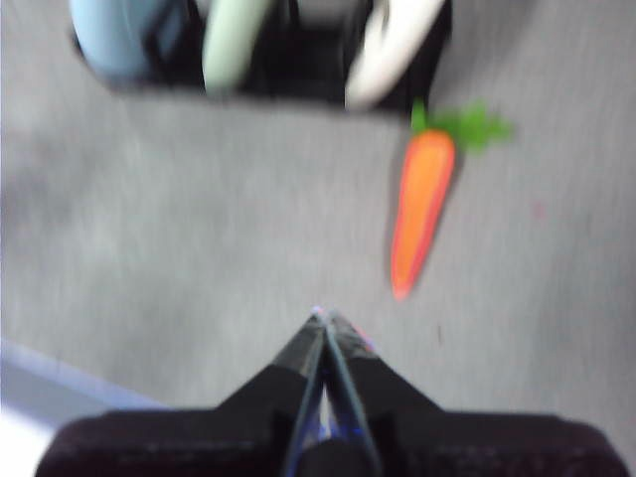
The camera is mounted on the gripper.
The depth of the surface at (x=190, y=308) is 41.3 cm.
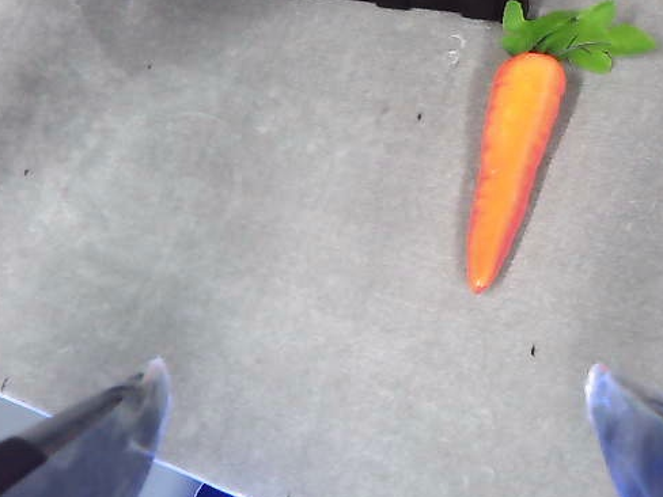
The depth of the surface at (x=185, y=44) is 47.8 cm.
